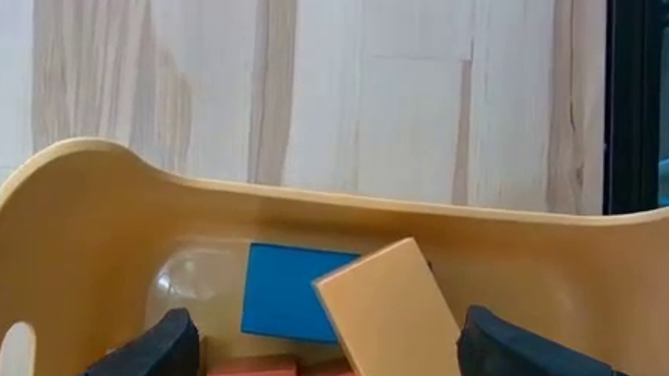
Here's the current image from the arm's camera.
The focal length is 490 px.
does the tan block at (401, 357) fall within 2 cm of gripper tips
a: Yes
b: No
b
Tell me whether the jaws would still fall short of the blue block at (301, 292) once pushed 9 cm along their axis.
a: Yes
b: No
b
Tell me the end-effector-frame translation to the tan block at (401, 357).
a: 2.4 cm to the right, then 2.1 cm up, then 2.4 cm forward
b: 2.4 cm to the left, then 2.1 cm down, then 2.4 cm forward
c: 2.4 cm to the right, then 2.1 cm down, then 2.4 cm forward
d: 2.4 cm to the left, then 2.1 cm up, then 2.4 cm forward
c
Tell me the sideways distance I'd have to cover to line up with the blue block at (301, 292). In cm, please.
0.4 cm to the left
